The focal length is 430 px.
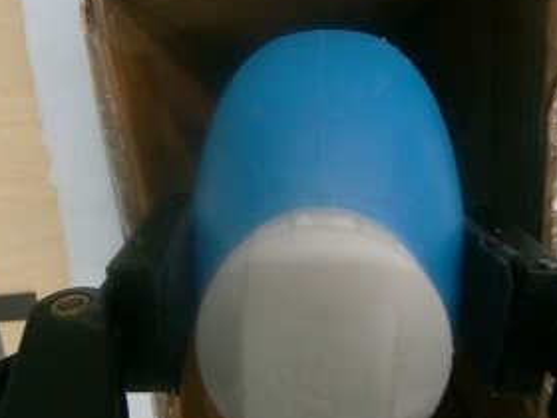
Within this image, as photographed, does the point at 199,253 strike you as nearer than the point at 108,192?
Yes

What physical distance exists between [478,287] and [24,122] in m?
0.30

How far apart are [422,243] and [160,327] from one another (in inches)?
1.82

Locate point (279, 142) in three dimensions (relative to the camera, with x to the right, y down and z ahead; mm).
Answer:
(0, -12, 75)

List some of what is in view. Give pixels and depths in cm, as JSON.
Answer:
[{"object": "blue bottle", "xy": [329, 170], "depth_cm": 7.1}]

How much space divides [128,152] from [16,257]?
266mm

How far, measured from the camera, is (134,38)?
107 millimetres

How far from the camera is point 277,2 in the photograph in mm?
128

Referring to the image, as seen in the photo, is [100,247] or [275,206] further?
[100,247]

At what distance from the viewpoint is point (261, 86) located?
0.08 meters

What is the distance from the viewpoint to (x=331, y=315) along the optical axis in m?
0.06

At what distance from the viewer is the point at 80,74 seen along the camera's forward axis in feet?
0.87

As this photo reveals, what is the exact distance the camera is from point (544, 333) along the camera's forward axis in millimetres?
73

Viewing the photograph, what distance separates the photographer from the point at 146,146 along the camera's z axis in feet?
0.36

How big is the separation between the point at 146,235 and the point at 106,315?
0.057ft

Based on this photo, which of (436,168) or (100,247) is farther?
(100,247)

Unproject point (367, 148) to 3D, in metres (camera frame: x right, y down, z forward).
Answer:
(0.015, -0.010, 0.074)

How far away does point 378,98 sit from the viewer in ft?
0.26
